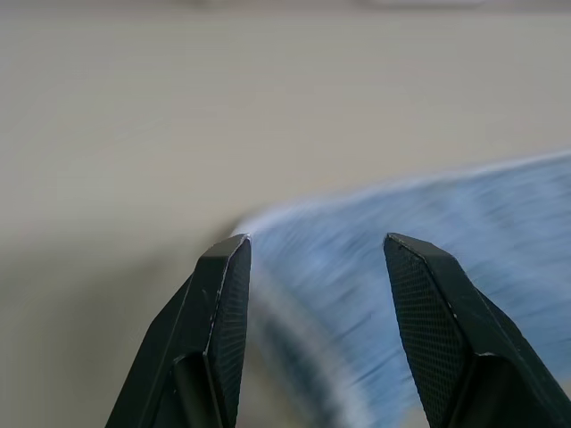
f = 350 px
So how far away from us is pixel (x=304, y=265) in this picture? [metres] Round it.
0.16 m

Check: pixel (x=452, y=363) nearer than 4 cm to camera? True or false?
false

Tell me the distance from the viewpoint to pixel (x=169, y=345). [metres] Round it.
0.06 m

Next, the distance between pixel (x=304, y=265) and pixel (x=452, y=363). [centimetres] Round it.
10 cm

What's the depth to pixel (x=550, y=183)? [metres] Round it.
0.23 m

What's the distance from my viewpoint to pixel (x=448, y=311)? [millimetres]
65 mm

